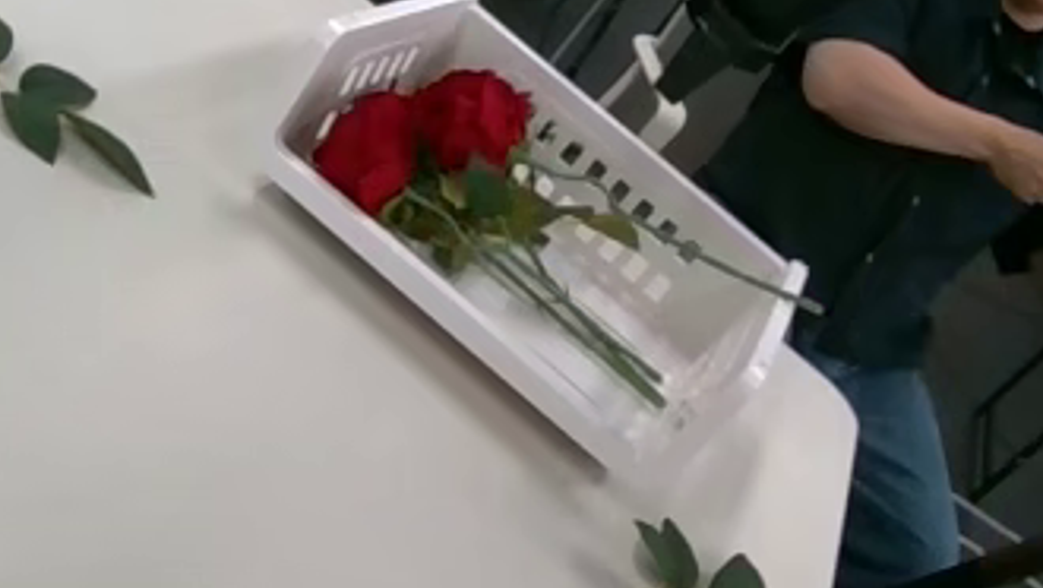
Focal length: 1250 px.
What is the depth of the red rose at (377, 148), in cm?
88.2
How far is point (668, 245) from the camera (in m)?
1.010
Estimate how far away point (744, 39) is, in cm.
76.2
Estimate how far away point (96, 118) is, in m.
0.796
